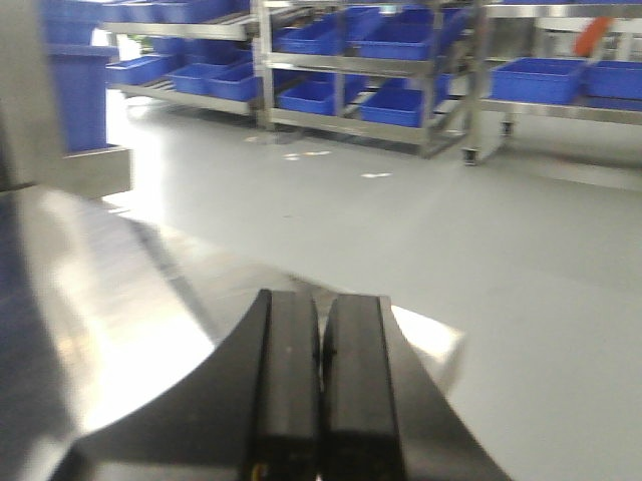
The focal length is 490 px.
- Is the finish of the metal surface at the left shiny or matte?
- Shiny
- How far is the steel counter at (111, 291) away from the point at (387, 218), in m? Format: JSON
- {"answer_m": 1.87}
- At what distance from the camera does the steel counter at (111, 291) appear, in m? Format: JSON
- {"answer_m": 0.38}
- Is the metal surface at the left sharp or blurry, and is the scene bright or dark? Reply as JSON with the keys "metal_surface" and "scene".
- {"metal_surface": "blurry", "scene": "bright"}
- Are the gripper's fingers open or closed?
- Closed
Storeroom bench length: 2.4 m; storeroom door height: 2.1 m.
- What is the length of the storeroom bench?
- 2.4 m
